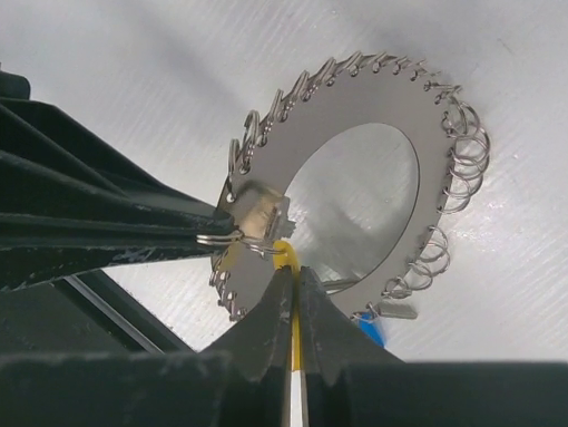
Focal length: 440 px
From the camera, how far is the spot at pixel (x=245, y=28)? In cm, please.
24.4 centimetres.
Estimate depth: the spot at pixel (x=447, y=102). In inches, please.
8.4 inches.
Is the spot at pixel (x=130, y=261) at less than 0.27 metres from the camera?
Yes.
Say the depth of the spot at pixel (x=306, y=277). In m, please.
0.134 metres.
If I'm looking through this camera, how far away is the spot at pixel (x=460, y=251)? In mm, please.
255 millimetres.
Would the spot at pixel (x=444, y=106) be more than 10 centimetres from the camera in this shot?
Yes.
